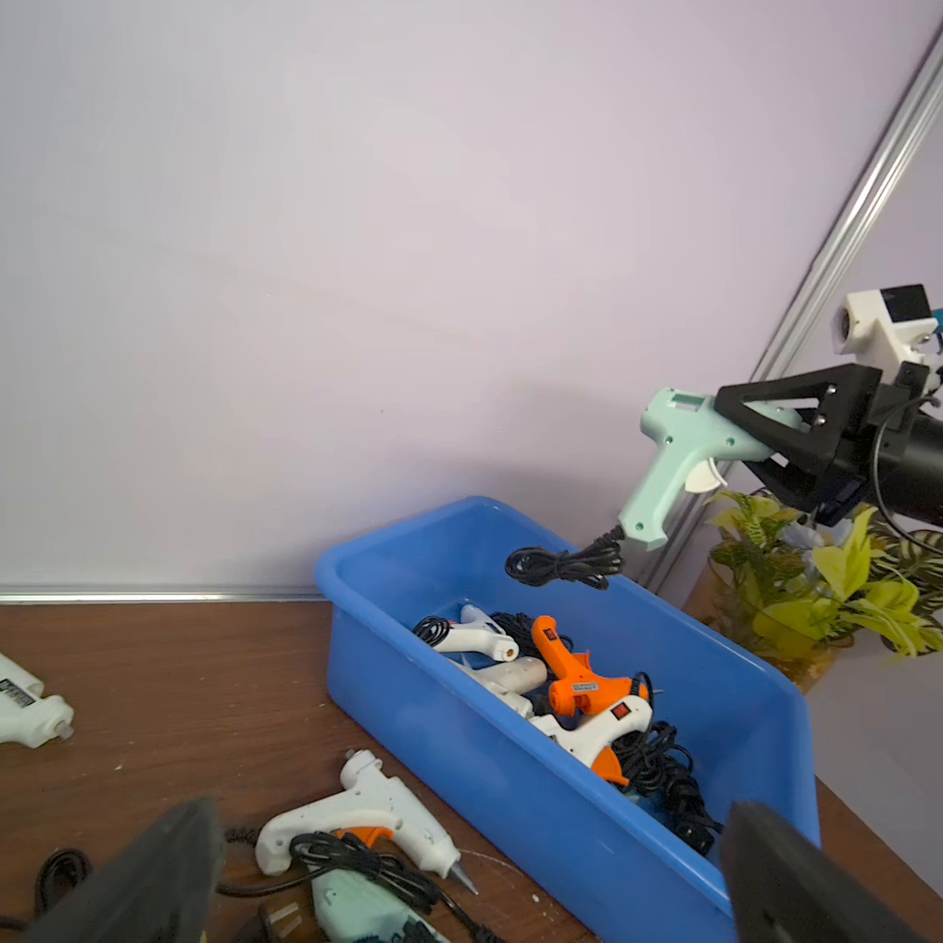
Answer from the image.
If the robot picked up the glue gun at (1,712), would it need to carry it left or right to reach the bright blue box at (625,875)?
right
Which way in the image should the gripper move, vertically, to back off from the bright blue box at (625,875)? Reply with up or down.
up
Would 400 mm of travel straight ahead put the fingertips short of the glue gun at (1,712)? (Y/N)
N
